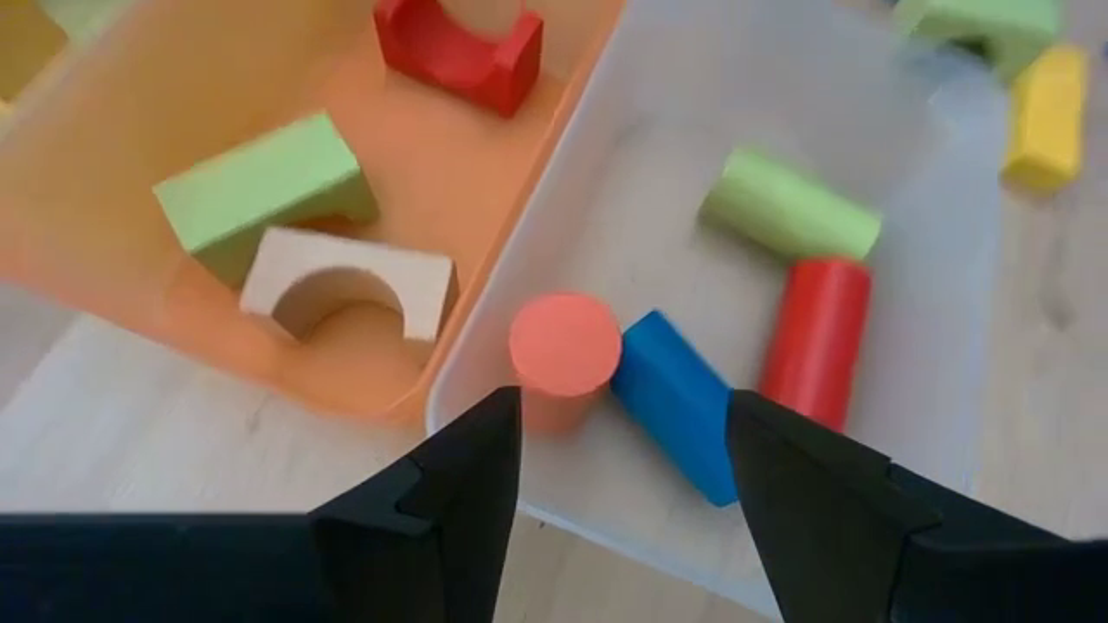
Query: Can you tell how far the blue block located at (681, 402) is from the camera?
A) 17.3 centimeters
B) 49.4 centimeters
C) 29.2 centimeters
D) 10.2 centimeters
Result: A) 17.3 centimeters
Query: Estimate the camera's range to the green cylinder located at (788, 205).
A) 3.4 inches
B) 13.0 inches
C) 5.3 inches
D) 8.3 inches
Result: D) 8.3 inches
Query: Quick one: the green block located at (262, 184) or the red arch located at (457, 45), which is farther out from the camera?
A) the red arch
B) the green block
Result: A) the red arch
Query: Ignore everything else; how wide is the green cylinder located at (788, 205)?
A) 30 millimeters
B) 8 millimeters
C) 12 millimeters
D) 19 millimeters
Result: A) 30 millimeters
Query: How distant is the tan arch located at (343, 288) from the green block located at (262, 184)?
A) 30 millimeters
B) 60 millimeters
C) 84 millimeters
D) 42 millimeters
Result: D) 42 millimeters
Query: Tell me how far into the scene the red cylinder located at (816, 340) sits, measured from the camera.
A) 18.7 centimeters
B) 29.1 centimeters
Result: A) 18.7 centimeters
